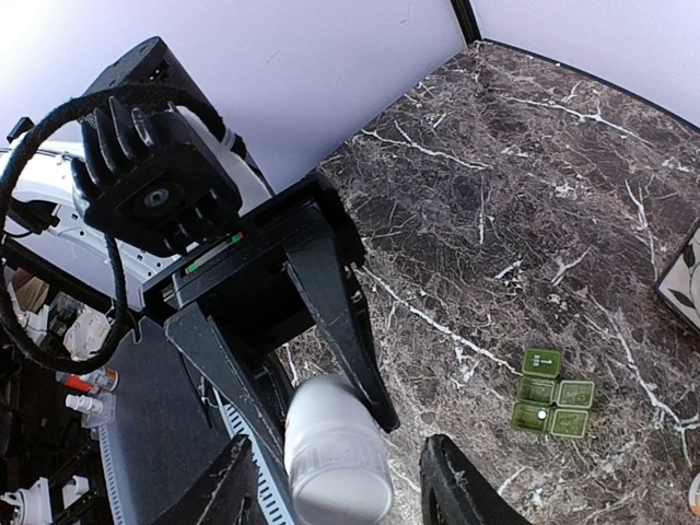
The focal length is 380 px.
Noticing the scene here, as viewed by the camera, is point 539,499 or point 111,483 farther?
point 111,483

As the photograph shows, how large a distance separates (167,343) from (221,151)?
0.652 meters

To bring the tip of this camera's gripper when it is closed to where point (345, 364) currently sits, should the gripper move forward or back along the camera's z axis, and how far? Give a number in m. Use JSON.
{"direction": "forward", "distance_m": 0.035}

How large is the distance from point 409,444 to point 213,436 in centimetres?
30.7

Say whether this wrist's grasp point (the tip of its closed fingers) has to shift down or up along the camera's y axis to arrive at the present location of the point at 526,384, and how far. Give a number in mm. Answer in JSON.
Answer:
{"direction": "down", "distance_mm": 74}

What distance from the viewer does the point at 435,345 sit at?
43.3 centimetres

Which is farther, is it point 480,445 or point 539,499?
point 480,445

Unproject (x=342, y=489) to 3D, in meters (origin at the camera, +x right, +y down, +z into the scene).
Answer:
(0.001, 0.060, 0.088)

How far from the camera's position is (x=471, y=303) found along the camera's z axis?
0.436 metres

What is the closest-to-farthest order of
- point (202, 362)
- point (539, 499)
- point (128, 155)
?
point (128, 155), point (202, 362), point (539, 499)

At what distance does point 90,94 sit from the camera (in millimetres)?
78

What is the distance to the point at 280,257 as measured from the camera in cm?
14.7

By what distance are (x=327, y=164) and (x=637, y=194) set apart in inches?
20.99

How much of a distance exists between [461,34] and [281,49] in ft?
1.418

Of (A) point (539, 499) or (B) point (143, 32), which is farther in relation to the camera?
(B) point (143, 32)

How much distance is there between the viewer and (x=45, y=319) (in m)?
1.037

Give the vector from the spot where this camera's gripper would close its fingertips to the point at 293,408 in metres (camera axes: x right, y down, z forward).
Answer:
(-0.017, -0.001, 0.032)

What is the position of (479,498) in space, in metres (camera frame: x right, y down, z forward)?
(0.028, 0.047, 0.061)

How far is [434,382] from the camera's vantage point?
411mm

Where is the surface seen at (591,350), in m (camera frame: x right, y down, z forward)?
(0.274, 0.095, 0.337)

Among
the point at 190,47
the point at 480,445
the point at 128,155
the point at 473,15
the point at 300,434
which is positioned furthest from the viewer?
the point at 473,15

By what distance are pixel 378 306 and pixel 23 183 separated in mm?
446

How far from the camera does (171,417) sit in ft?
1.889

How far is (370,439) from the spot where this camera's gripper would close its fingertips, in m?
0.014

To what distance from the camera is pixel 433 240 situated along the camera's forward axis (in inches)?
19.89

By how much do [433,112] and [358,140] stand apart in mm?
153

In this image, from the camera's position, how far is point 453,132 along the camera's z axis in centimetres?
58.6
